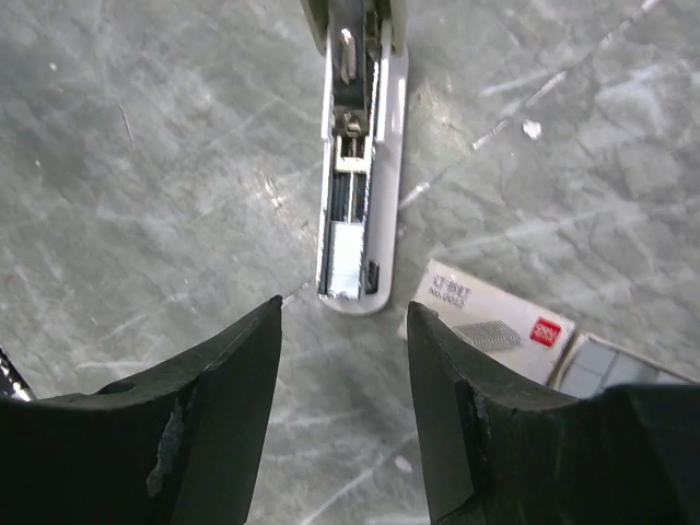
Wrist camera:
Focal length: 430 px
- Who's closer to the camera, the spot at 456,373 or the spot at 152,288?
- The spot at 456,373.
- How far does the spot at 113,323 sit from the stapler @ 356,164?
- 13.9 centimetres.
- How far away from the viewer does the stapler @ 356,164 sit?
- 15.4 centimetres.
